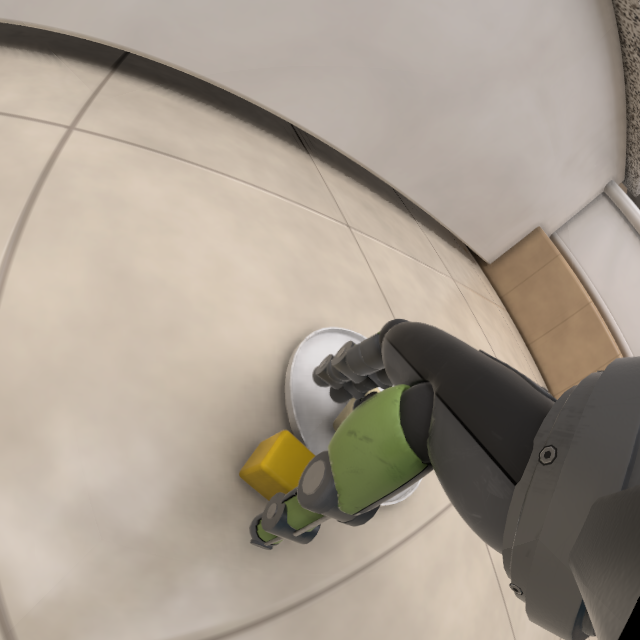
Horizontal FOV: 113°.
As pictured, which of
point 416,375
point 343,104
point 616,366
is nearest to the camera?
point 616,366

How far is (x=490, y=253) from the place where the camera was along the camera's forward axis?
1120 mm

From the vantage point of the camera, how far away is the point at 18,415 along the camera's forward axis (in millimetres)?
102

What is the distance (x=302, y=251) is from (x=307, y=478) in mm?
280

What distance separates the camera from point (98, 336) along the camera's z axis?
0.15 meters

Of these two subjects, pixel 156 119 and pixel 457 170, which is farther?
pixel 457 170

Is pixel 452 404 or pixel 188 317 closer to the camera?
pixel 452 404

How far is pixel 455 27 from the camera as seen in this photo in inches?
14.49

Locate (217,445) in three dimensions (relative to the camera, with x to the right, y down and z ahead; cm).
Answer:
(-5.9, 7.2, 17.0)

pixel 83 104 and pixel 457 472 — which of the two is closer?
pixel 457 472

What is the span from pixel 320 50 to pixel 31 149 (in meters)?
0.43

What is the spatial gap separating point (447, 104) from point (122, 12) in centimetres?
60.0

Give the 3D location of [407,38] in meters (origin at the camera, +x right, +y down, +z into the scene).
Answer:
(0.147, -0.473, 0.385)

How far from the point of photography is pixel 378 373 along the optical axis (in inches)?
6.87

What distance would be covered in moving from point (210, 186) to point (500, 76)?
25.13 inches

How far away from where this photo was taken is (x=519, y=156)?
69.3 cm

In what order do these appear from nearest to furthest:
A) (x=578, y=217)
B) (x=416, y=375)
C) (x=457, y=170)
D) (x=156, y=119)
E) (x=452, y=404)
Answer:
(x=452, y=404) < (x=416, y=375) < (x=156, y=119) < (x=457, y=170) < (x=578, y=217)

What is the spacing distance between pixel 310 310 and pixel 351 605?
24.6 cm

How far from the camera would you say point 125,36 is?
0.26 meters

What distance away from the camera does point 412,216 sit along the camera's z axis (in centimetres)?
86.0

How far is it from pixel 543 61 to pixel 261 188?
2.310 ft

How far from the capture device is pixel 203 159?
32.8 cm

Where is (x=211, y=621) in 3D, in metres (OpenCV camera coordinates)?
(-0.054, 0.149, 0.104)
